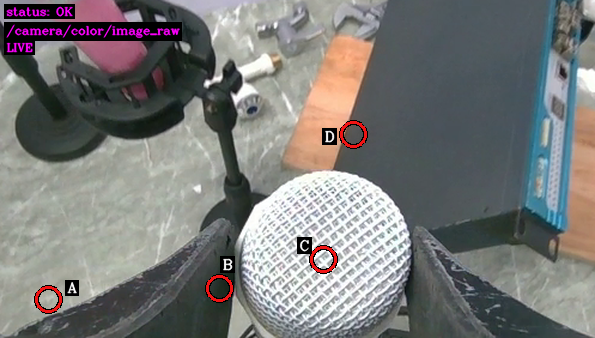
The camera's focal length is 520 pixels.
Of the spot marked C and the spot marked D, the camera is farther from the spot marked D.
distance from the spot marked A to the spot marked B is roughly 0.527 m
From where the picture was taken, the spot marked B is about 0.117 m away.
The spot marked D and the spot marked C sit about 0.483 m from each other.
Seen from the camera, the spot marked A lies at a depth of 0.570 m.
